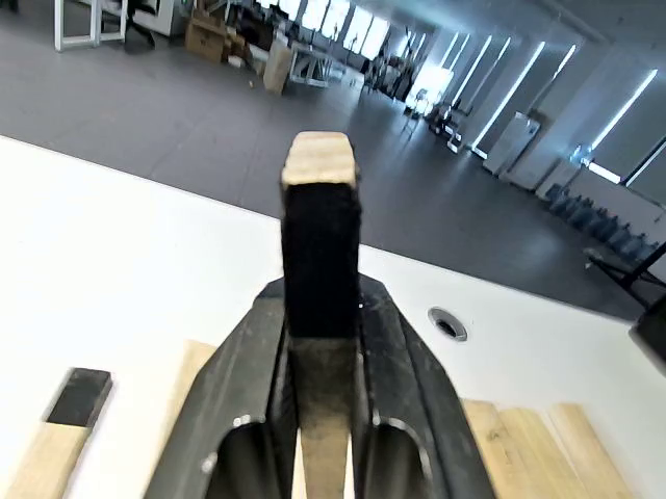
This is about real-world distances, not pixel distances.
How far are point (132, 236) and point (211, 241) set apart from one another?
75 mm

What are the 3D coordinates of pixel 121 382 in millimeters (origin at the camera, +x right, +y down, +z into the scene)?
(-143, 78, 213)

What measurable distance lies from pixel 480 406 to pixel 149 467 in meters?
0.264

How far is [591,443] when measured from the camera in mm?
317

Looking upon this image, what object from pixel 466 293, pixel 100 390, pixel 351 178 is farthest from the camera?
pixel 466 293

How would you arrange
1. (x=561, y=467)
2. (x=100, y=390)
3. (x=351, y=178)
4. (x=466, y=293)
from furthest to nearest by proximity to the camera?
(x=466, y=293) > (x=561, y=467) > (x=100, y=390) > (x=351, y=178)

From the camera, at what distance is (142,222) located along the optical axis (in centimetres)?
33.6

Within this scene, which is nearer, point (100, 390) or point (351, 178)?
point (351, 178)

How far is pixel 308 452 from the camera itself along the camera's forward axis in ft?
0.262

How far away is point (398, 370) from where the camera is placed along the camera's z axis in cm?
5.8

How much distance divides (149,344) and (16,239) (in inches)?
6.04

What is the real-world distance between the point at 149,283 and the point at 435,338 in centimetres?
31.4

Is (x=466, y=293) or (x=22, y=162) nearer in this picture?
(x=22, y=162)

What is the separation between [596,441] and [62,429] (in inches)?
17.77

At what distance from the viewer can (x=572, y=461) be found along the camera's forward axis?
287mm

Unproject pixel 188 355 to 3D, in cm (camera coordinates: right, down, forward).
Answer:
(-10.2, 6.2, 22.3)

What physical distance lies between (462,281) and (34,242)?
536mm

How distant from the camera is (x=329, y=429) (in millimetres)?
75

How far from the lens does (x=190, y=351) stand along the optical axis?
0.225 m

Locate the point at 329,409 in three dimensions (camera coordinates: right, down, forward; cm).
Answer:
(-0.1, 3.2, 7.1)

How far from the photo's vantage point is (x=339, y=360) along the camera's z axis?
6.4 cm

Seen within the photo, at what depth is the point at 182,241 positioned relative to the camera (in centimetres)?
33.8

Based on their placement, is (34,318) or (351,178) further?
(34,318)
